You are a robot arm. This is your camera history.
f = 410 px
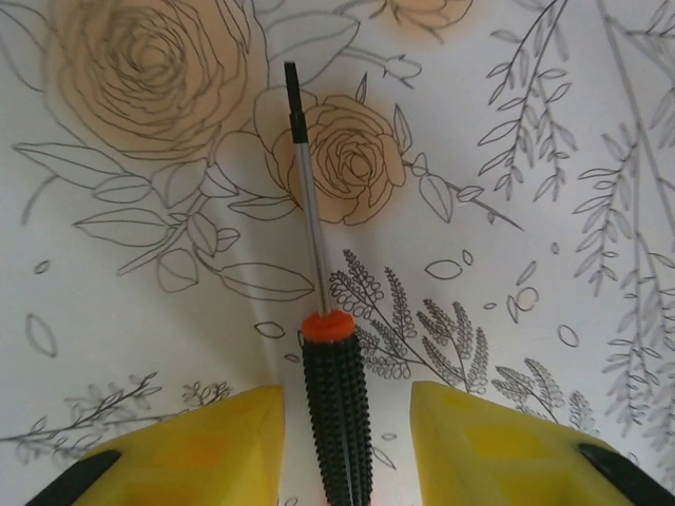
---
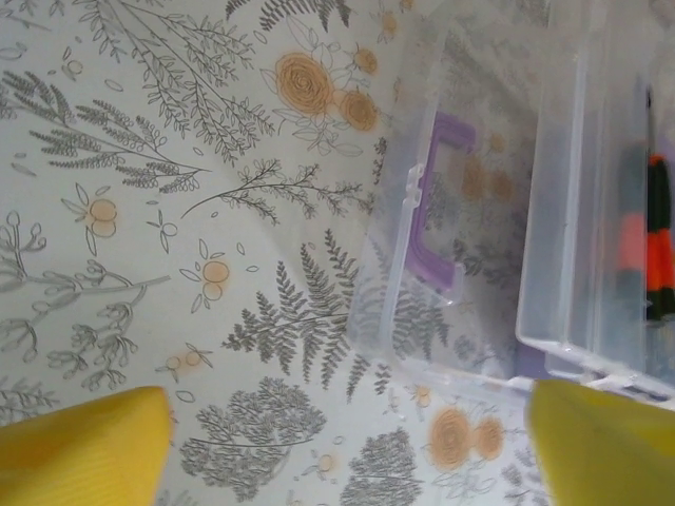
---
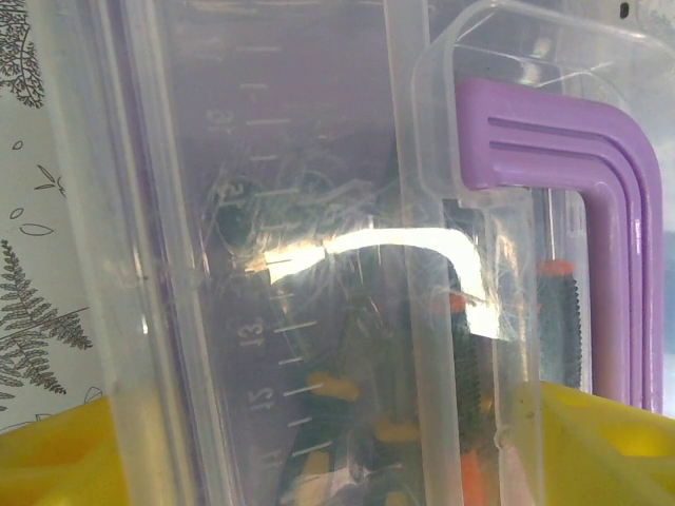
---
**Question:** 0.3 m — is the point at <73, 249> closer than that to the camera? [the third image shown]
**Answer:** yes

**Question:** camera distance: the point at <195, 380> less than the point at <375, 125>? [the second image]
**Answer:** yes

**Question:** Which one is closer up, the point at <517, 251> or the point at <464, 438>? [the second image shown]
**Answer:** Out of the point at <517, 251> and the point at <464, 438>, closest to the camera is the point at <464, 438>.

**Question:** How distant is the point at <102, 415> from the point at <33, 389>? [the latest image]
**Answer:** Straight-line distance, the point at <33, 389> to the point at <102, 415>: 0.107 m.

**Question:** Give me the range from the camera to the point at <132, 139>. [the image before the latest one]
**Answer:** Measured from the camera, the point at <132, 139> is 0.196 m away.

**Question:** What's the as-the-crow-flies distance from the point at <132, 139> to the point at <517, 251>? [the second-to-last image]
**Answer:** The point at <132, 139> and the point at <517, 251> are 0.295 m apart.

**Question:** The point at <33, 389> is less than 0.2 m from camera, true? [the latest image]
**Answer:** yes

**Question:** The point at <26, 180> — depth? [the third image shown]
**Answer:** The depth of the point at <26, 180> is 0.148 m.

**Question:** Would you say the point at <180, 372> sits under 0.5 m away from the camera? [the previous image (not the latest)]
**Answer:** yes

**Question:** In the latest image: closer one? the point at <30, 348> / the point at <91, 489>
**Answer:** In the comparison between the point at <30, 348> and the point at <91, 489>, the closer to the camera is the point at <91, 489>.

